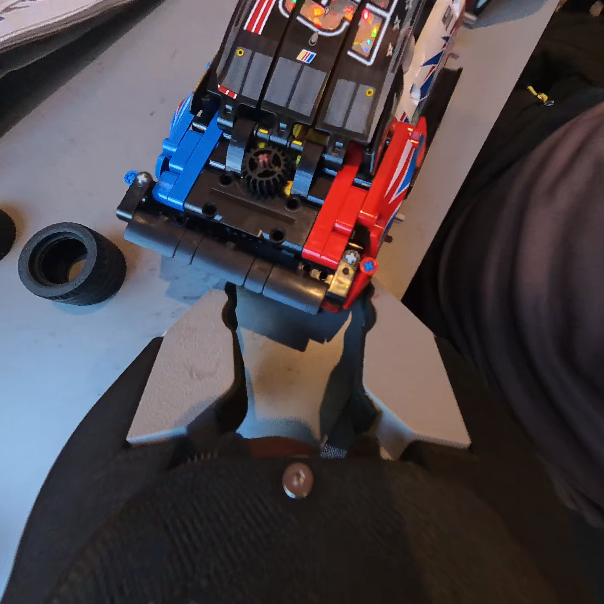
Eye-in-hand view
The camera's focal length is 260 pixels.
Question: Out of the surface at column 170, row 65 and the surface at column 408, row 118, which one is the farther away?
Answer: the surface at column 170, row 65

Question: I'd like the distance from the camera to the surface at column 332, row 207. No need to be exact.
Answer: 11 cm

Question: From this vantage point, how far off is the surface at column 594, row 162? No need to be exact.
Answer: 17 cm

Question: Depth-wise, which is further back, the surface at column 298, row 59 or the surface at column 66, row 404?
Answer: the surface at column 66, row 404

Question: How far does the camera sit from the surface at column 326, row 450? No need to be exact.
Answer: 14 cm

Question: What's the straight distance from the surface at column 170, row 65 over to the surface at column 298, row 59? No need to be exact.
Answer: 15 cm

